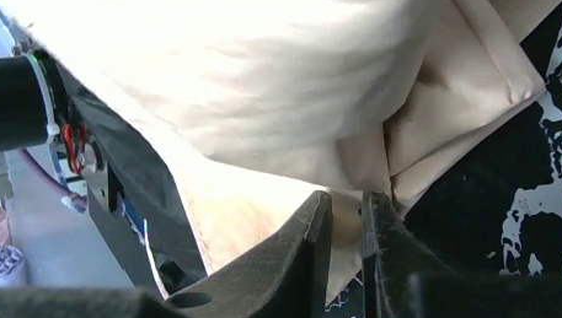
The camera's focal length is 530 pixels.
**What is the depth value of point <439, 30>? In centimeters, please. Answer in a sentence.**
The camera is separated from point <439, 30> by 10.9 centimetres.

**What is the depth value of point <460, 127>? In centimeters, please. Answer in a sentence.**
The camera is separated from point <460, 127> by 11.4 centimetres.

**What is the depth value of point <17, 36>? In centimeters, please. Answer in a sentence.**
The camera is separated from point <17, 36> by 47.8 centimetres.

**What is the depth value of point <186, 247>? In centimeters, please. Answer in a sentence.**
The camera is separated from point <186, 247> by 28.8 centimetres.

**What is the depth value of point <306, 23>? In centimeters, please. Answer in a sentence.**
The camera is separated from point <306, 23> by 9.7 centimetres.

